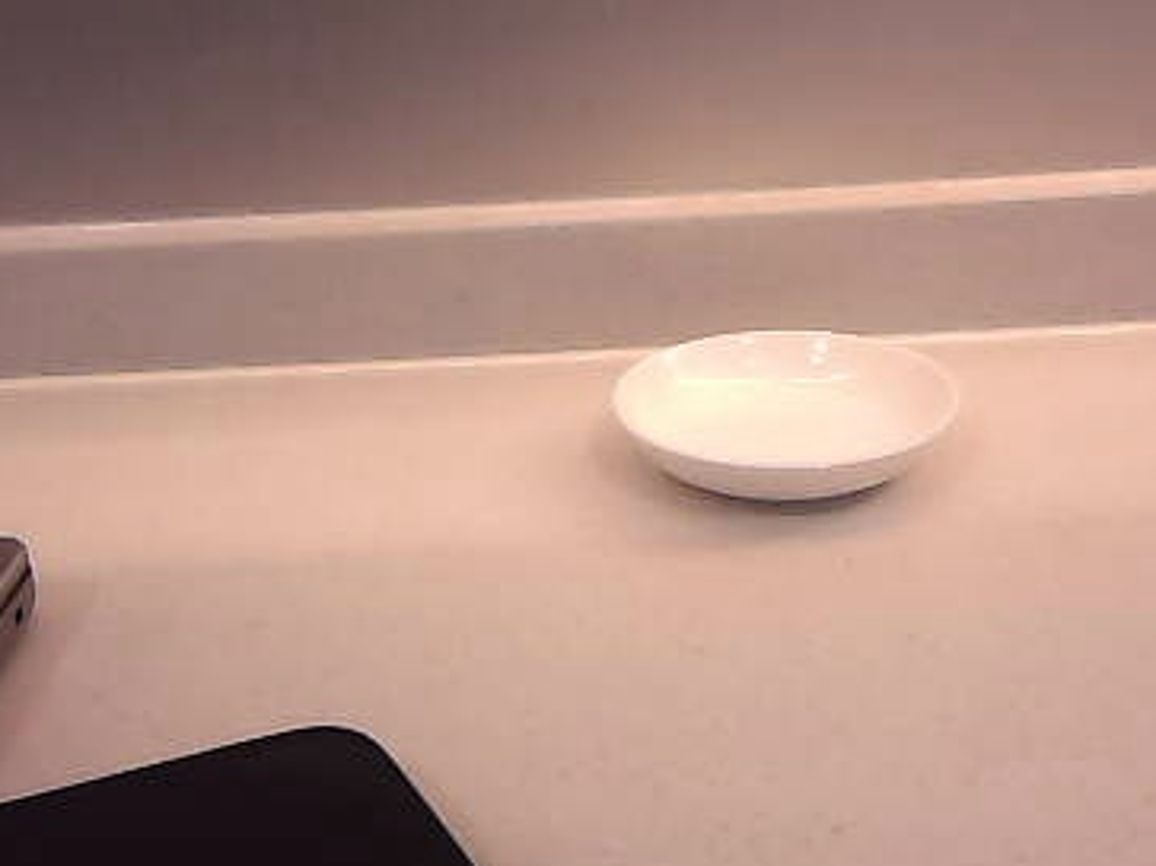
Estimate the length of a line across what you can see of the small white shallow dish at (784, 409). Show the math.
Physical size ≈ 9.8 cm
Edge pixels: (613, 418), (956, 418)
Apparent size = 956 − 613 = 343 px
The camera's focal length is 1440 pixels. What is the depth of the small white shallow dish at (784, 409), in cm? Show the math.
Distance from the camera = focal length × physical size / apparent size = 1440 × 9.8 / 343 = 41.1 cm
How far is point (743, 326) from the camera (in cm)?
51.7
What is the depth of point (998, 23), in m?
0.49
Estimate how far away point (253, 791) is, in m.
0.28
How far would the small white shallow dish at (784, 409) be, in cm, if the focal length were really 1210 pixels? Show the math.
Distance from the camera = focal length × physical size / apparent size = 1210 × 9.8 / 343 = 34.6 cm
